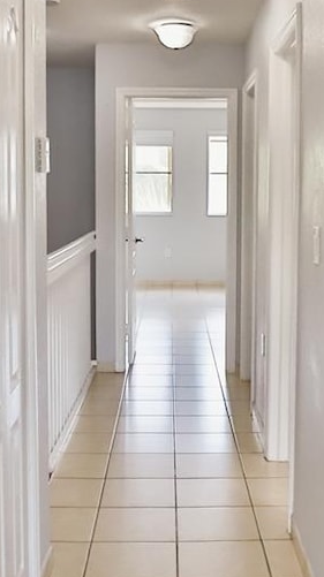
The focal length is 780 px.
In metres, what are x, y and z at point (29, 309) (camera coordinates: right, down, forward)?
(-0.41, 0.06, 2.46)

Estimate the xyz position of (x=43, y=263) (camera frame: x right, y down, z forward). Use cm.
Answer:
(-42, -9, 275)

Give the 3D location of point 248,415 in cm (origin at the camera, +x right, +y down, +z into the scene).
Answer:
(53, 76, 477)

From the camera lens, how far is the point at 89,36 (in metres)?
5.32

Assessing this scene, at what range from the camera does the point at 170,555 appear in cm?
299

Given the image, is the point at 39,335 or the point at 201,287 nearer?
the point at 39,335

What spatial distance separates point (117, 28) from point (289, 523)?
334 centimetres

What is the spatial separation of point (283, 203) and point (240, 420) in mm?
1516

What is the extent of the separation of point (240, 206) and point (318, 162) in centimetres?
308

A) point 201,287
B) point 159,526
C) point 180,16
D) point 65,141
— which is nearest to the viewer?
point 159,526

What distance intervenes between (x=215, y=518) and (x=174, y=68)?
339 centimetres

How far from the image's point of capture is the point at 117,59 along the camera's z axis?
556 cm

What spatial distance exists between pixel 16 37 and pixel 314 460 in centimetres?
167

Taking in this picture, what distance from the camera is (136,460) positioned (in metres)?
3.98

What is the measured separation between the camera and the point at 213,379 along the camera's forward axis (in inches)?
222

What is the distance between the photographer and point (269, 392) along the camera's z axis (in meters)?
3.99

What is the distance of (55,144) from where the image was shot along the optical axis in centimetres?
702

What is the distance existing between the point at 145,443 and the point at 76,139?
3598 mm

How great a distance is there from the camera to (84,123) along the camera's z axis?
6977 mm

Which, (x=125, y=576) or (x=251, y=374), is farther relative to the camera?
(x=251, y=374)

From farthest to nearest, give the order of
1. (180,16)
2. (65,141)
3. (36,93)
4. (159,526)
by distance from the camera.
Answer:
(65,141) > (180,16) > (159,526) > (36,93)

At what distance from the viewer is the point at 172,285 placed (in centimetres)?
1033

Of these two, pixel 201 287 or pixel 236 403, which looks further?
pixel 201 287
